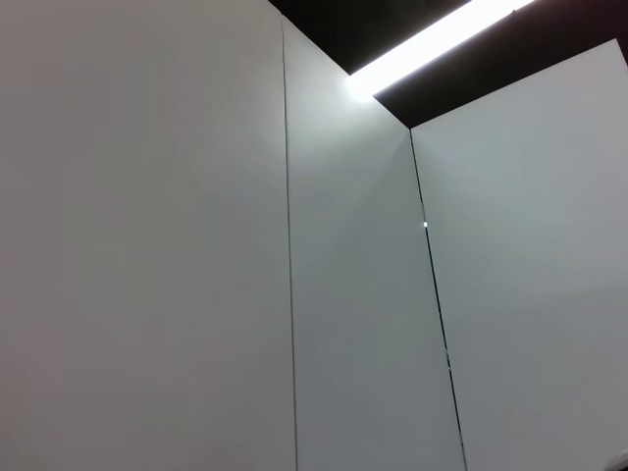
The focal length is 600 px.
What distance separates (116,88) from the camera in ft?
1.791

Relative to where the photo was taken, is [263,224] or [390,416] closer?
[263,224]

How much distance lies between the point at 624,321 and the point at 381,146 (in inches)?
18.46

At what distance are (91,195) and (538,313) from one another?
70.3 cm

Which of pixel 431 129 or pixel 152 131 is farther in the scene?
pixel 431 129

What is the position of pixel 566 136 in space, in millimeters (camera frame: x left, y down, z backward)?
(-429, -168, -999)

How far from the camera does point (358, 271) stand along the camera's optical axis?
83.8 centimetres

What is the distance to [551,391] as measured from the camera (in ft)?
2.867

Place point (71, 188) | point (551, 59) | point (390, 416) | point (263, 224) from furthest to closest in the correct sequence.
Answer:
point (551, 59), point (390, 416), point (263, 224), point (71, 188)

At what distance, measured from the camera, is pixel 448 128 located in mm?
1176

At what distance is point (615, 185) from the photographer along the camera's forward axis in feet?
3.003

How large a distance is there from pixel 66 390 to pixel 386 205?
26.14 inches

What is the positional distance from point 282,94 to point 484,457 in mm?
612

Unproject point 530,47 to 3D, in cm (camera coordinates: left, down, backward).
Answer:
(-91.6, -78.5, -248.3)

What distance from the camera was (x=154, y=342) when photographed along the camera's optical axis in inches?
19.46

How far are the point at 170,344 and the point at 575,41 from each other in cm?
242.7

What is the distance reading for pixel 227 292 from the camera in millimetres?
587

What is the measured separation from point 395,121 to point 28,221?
0.842 metres

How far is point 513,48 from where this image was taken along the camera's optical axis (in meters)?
2.501

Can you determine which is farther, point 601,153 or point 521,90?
point 521,90

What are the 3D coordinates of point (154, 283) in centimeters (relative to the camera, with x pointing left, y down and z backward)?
(13.1, 3.9, -51.4)

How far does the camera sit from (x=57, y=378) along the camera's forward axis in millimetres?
419

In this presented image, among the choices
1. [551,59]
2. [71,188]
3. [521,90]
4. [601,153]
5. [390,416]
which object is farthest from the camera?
[551,59]
